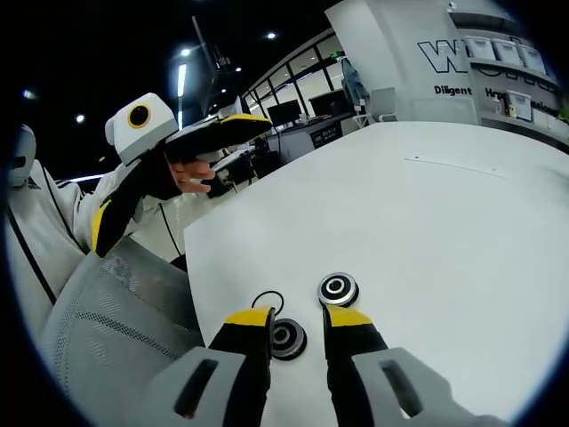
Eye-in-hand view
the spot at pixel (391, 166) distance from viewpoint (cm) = 40.6
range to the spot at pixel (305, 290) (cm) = 21.4
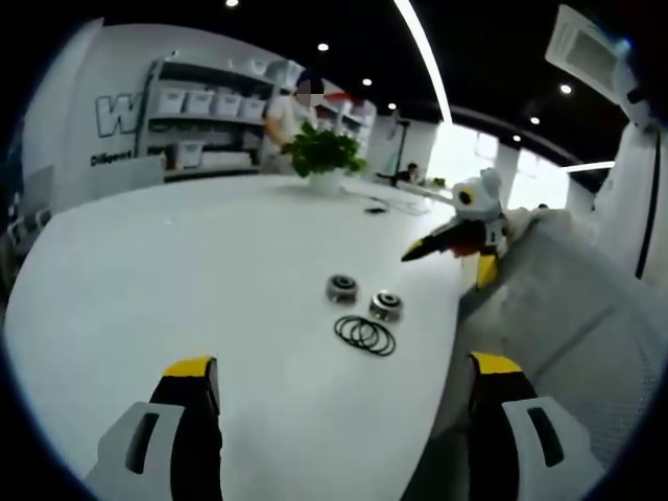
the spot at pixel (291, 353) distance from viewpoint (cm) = 18.9
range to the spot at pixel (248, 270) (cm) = 30.0
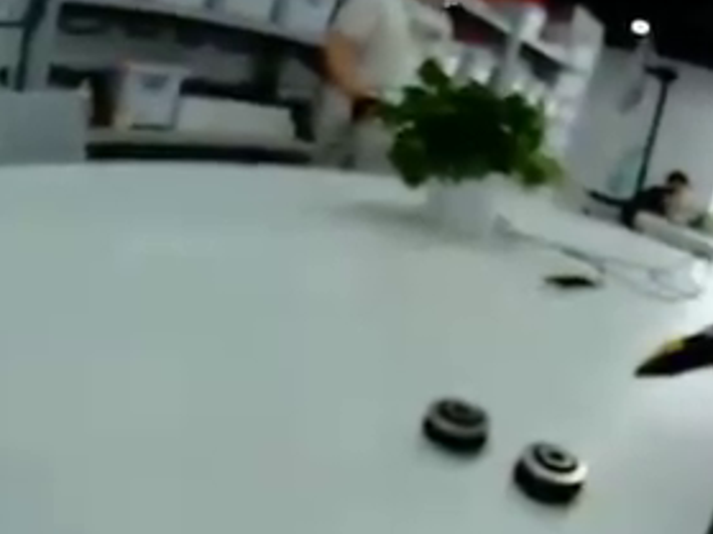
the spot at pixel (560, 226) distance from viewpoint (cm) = 142.3
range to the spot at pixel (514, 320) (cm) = 58.4
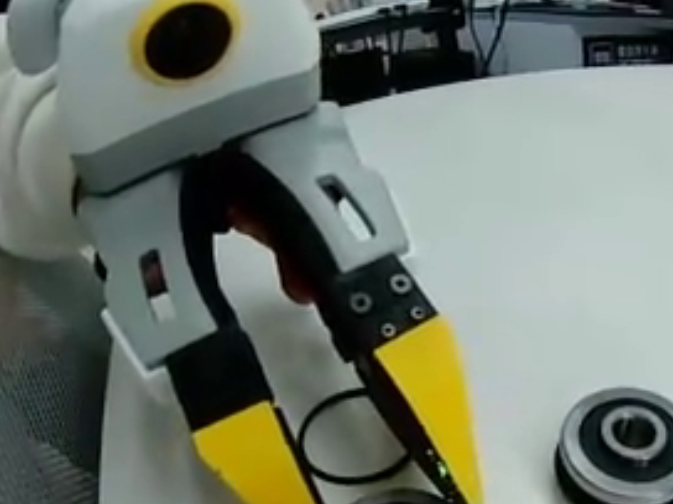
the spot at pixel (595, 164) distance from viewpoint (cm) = 33.9
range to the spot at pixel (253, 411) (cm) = 11.5
